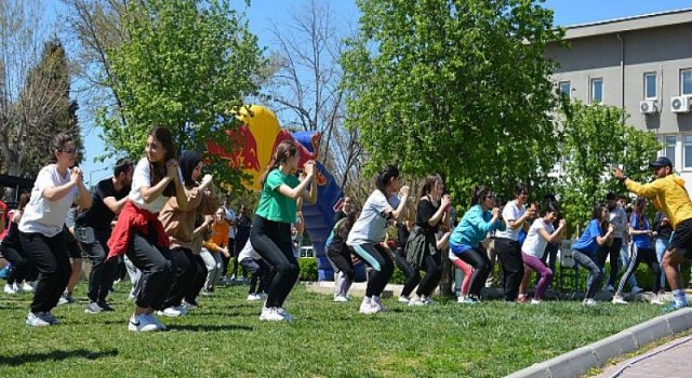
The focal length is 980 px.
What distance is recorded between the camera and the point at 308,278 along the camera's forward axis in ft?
91.6

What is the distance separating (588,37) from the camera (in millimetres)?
45750

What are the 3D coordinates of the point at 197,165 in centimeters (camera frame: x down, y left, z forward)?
(-25, 160, 1052)

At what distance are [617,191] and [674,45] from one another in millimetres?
11780

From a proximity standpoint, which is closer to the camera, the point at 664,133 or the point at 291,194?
the point at 291,194

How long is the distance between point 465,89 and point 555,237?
180 inches

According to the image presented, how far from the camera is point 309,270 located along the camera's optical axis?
92.0 ft

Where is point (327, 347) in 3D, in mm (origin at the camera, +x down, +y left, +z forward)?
(1315, 157, 8141)

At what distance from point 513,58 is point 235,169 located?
31.7ft

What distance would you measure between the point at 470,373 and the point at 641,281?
54.3 ft

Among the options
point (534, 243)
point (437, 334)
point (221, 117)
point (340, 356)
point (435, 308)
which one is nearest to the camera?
point (340, 356)

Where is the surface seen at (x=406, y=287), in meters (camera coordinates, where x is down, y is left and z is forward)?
(1.42, -0.86, 14.04)

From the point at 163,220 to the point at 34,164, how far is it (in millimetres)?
43790

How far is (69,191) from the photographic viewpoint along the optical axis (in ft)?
31.2

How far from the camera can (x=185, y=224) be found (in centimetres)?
1051

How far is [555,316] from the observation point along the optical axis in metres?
11.6

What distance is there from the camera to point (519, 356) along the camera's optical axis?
7859 mm

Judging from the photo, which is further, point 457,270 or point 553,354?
point 457,270

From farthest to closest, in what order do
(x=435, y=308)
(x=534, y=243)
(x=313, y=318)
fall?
(x=534, y=243)
(x=435, y=308)
(x=313, y=318)

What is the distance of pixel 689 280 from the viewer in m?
23.5

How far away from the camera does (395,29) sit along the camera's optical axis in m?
19.5

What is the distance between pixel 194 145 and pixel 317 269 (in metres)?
5.07

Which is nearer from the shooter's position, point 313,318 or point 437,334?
point 437,334
